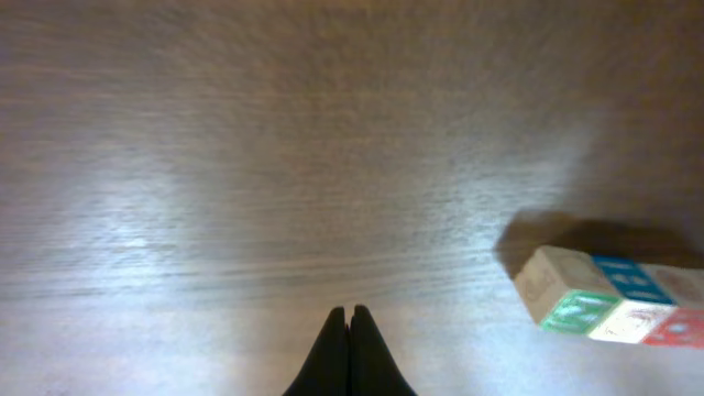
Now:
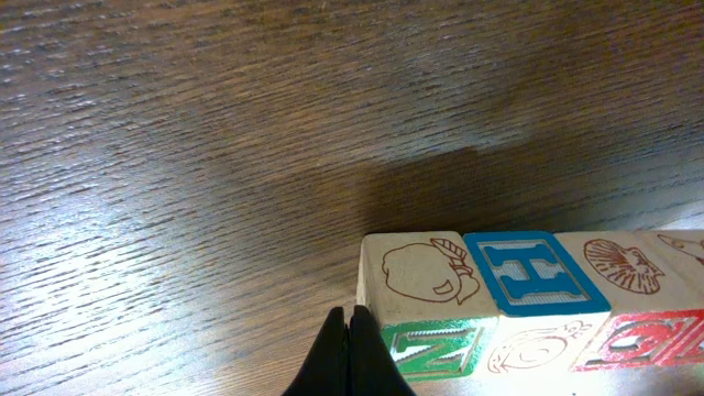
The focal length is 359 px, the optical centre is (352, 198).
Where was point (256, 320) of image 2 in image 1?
[441, 275]
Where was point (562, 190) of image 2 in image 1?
[646, 240]
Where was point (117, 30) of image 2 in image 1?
[485, 115]
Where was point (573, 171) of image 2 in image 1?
[656, 229]
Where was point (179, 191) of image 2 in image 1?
[458, 189]
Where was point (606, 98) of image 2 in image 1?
[689, 192]
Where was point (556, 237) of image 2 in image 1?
[638, 266]
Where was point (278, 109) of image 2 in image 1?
[527, 161]
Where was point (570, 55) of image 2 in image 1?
[675, 166]
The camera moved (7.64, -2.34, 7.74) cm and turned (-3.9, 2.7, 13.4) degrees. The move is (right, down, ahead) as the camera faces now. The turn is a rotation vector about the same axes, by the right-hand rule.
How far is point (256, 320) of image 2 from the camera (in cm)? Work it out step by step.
In image 1: (441, 275)
Lens distortion: small
With the camera's turn undone = (441, 275) rotated by (3.9, -2.7, -13.4) degrees = (435, 229)
Shift in x = 435 - 256 = 179 px
Pixels from centre = 435 - 352 = 83 px
Depth = (focal length · move right - pixels from centre · move ahead) / shift = (359 · 7.64 - 83 · 7.74) / 179 = (2742.76 - 642.42) / 179 = 2100.34 / 179 = 11.7 cm
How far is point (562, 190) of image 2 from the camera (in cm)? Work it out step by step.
In image 1: (646, 240)
Lens distortion: small
With the camera's turn undone = (646, 240) rotated by (3.9, -2.7, -13.4) degrees = (618, 150)
Shift in x = 618 - 562 = 56 px
Pixels from centre = 618 - 352 = 266 px
Depth = (focal length · move right - pixels from centre · move ahead) / shift = (359 · 7.64 - 266 · 7.74) / 56 = (2742.76 - 2058.84) / 56 = 683.92 / 56 = 12.2 cm
